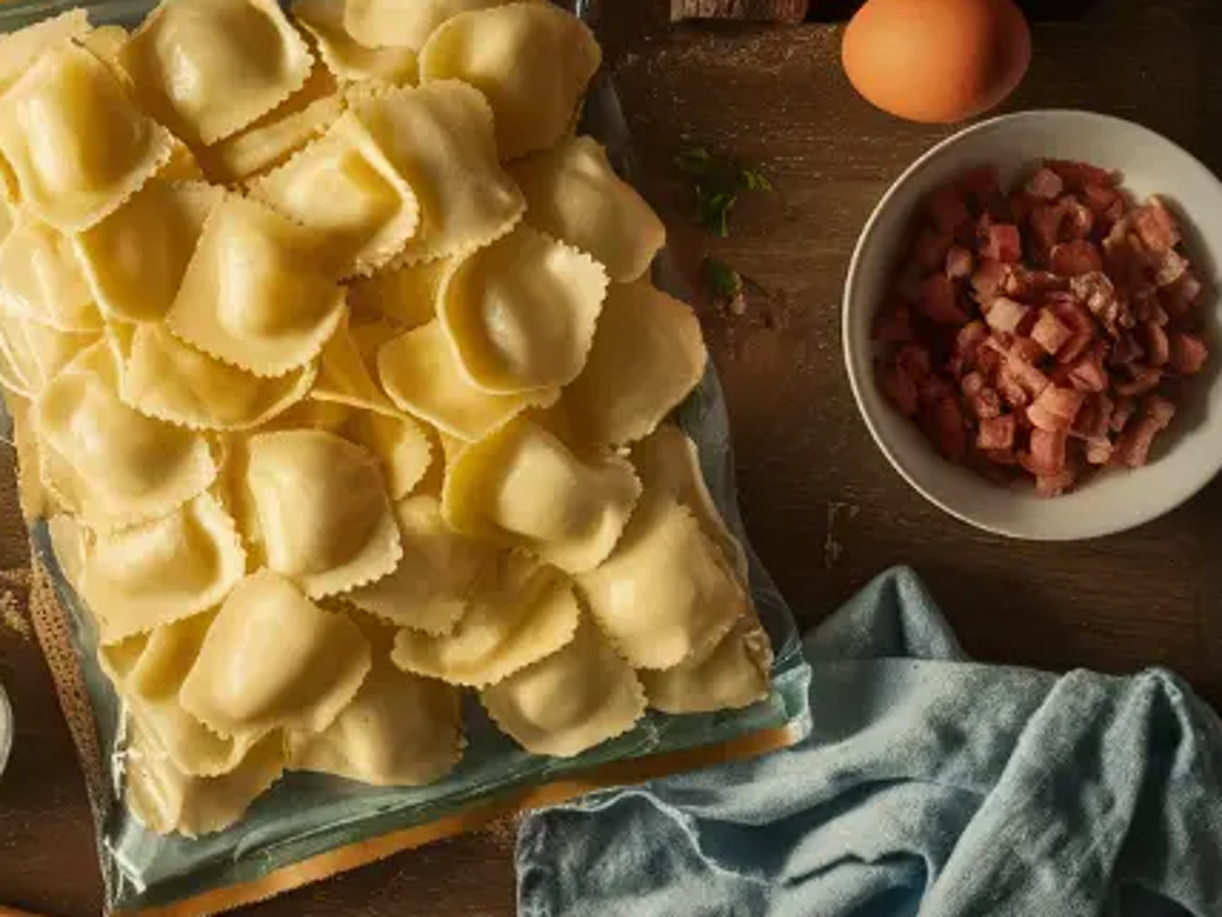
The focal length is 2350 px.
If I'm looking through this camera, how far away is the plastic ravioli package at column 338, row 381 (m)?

I'd estimate 0.67 m.

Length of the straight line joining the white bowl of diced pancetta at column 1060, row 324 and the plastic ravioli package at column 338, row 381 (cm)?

Roughly 22 cm in a straight line.

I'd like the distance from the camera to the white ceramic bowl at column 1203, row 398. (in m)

I'd say 0.72 m.

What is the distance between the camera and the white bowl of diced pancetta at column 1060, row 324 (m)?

That's 0.71 m.

